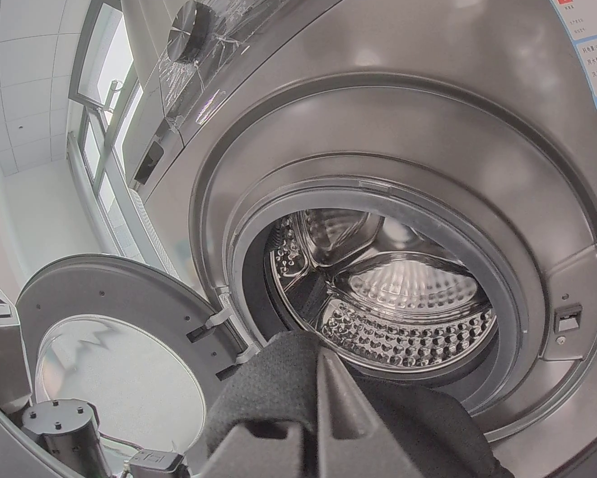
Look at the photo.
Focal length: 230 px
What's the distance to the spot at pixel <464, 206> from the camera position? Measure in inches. 4.9
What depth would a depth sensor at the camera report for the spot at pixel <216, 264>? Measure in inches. 12.3
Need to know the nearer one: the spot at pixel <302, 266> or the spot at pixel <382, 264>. spot at pixel <382, 264>
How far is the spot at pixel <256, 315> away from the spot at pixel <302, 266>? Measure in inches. 11.9
